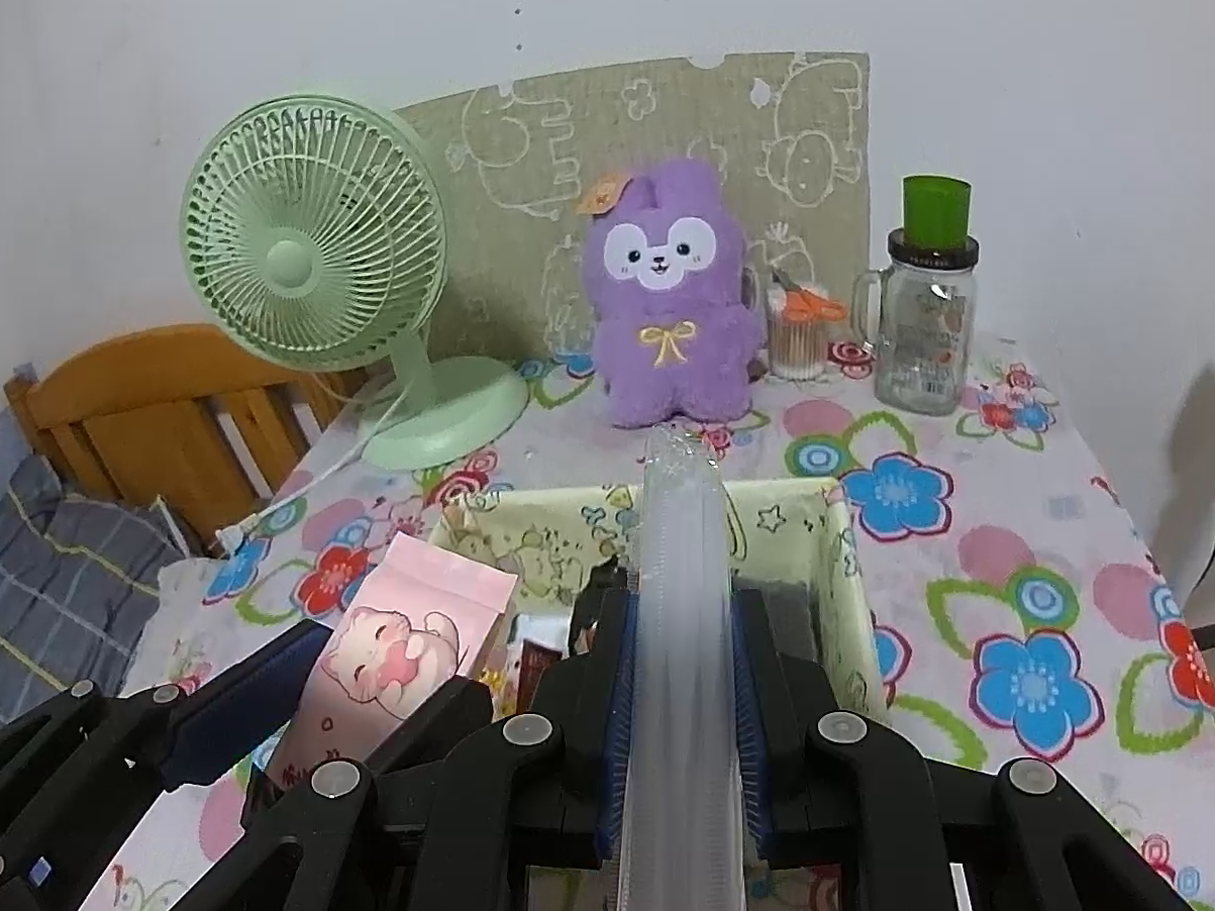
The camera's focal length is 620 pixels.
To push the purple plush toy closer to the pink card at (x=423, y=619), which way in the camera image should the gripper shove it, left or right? left
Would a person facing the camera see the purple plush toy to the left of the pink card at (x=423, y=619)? yes
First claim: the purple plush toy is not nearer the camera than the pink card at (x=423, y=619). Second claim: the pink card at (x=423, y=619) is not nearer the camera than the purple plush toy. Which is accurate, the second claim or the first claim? the first claim
